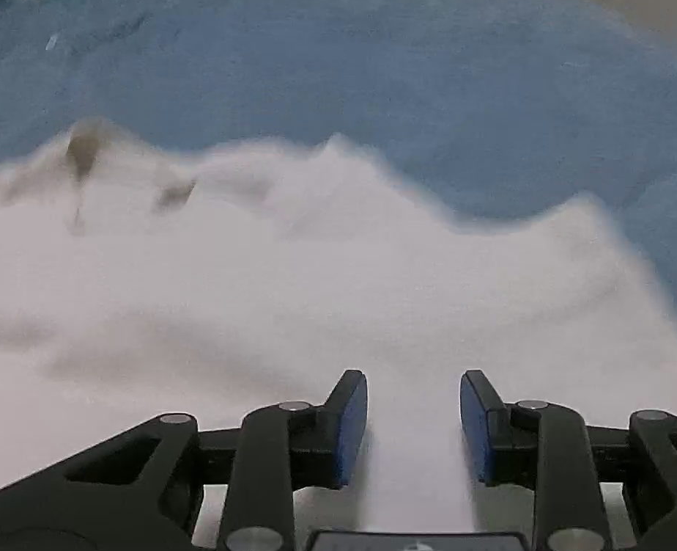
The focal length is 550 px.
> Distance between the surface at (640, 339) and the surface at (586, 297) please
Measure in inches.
About 1.0 inches apart.
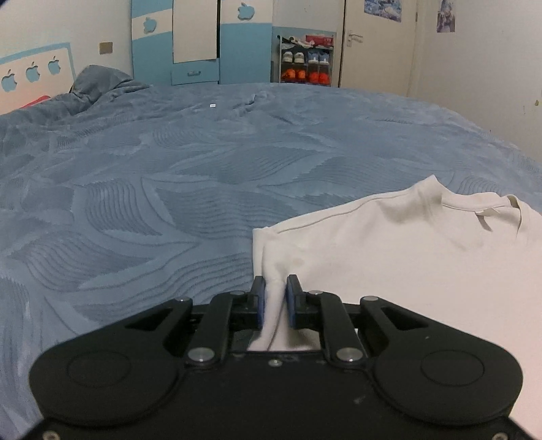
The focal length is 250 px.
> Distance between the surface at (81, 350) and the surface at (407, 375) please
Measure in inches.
About 3.4 inches apart.
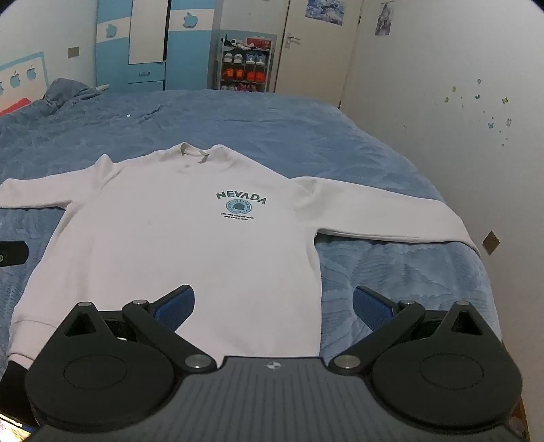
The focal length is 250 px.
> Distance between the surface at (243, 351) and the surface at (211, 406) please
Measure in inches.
About 9.6 inches apart.
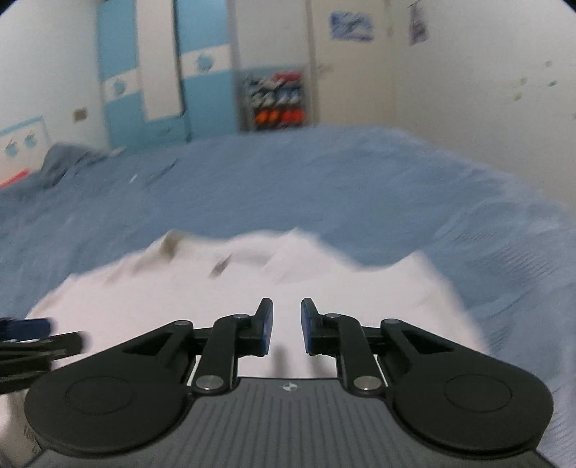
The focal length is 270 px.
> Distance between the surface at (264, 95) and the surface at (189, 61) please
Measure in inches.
About 29.0 inches apart.
